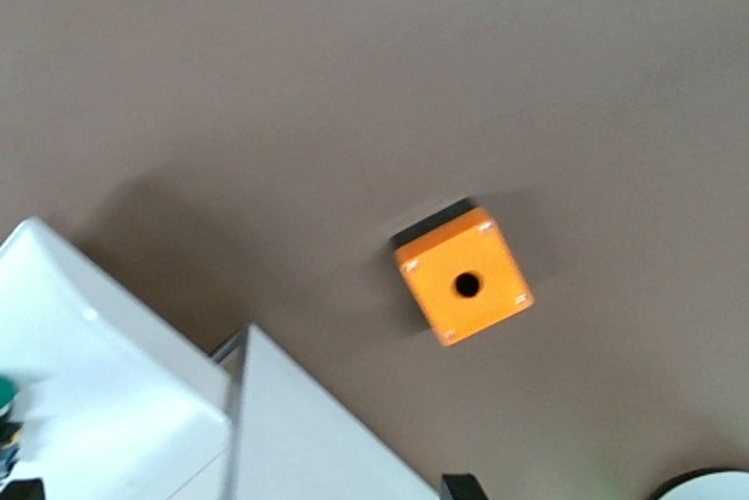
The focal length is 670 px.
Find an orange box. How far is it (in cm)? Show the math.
Position in the image: (459, 267)
Edges: (433, 216), (487, 326)
Size in the image = √((487 - 433)² + (326 - 216)²) = 123 px
Actual size ≈ 9.7 cm
Distance from the camera = focal length × actual size / size in the image = 670 × 9.7 / 123 = 52.8 cm
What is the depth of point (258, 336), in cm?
55.8
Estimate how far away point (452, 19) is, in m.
0.49
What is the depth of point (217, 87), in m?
0.51
